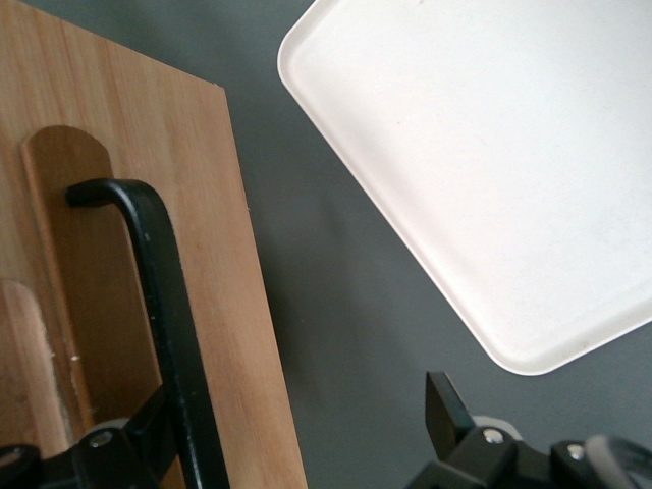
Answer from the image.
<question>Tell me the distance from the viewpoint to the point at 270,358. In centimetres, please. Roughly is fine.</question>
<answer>The point at 270,358 sits about 22 centimetres away.</answer>
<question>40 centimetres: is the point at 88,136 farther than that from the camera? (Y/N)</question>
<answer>N</answer>
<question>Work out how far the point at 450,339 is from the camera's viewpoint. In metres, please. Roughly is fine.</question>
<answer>Around 0.36 metres.</answer>
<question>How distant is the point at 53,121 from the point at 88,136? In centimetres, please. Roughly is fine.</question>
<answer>roughly 1 centimetre</answer>
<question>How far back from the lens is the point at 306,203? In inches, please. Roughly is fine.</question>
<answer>It's 16 inches away.</answer>
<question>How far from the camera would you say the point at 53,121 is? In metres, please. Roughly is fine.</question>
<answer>Estimated at 0.14 metres.</answer>
